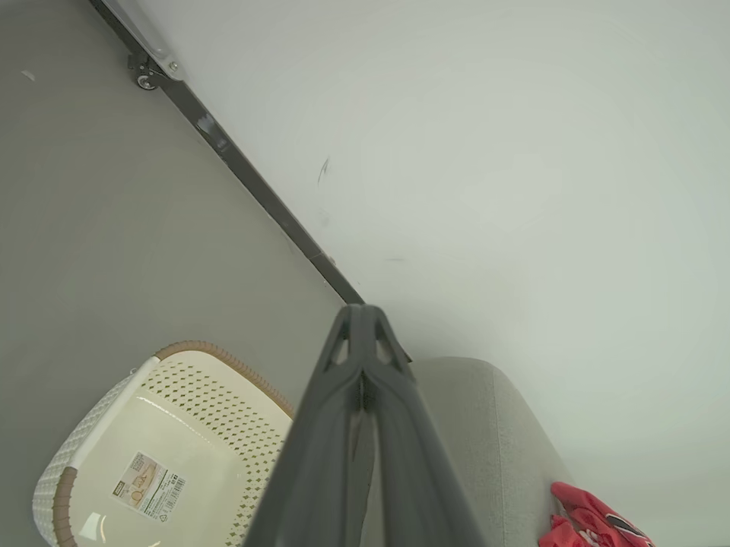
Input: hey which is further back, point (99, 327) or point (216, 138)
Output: point (216, 138)
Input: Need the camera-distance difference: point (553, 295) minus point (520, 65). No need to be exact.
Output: 10 inches
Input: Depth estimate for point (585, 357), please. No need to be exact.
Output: 38 inches
